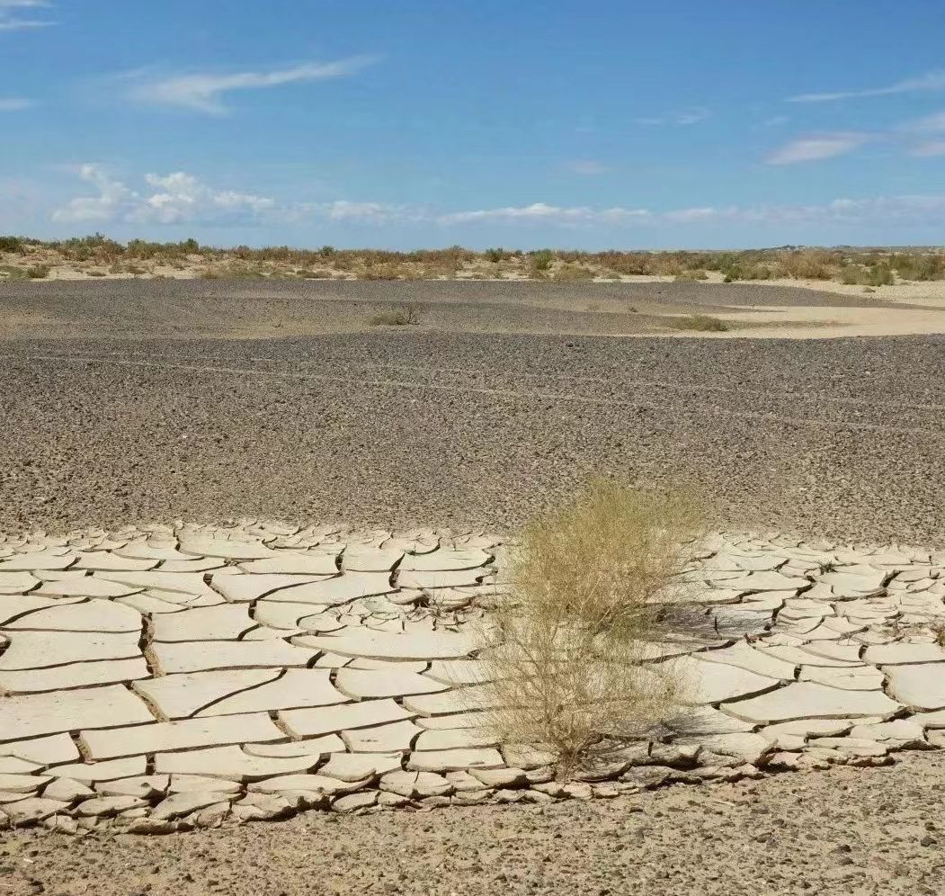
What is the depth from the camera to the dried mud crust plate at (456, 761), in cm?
481.6
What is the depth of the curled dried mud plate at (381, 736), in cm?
504.7
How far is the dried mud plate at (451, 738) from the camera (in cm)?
500.4
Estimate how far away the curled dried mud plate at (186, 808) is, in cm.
441.4
